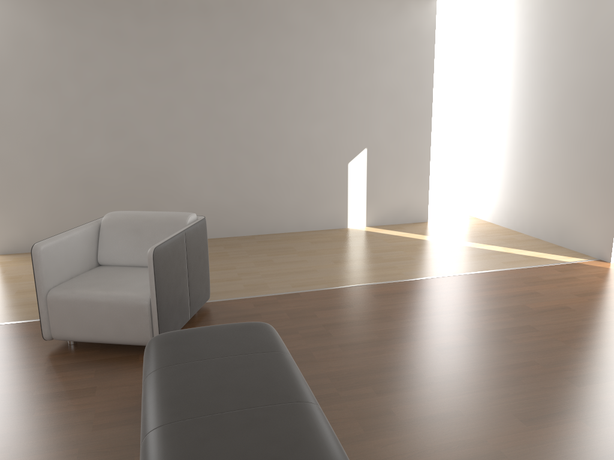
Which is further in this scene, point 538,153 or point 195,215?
point 538,153

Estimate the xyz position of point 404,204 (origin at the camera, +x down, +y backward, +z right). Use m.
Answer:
(-0.31, -6.46, 1.18)

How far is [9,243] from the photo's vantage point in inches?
210

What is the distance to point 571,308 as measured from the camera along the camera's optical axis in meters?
3.76

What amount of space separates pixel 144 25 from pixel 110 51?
0.42 meters

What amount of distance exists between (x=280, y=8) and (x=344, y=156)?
173 centimetres

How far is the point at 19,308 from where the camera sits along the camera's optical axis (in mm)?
3884

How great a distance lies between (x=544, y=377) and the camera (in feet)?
9.28

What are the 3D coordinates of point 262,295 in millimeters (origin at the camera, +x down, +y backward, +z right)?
(505, -4092, -344)

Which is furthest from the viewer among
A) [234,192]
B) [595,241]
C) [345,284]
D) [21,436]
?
[234,192]

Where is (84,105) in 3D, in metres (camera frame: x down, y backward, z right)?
(-1.23, -5.25, -2.19)

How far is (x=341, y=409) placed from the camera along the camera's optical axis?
2.55m

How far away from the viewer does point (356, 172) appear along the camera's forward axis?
20.3 ft

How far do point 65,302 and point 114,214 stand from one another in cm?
80

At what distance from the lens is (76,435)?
7.79ft

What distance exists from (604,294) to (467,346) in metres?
1.56

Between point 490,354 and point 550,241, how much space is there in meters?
2.92

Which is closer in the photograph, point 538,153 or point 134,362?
point 134,362

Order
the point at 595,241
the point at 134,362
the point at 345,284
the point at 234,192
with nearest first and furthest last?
1. the point at 134,362
2. the point at 345,284
3. the point at 595,241
4. the point at 234,192

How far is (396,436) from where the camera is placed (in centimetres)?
233

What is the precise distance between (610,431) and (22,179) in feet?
17.2

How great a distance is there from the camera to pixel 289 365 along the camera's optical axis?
7.50 ft
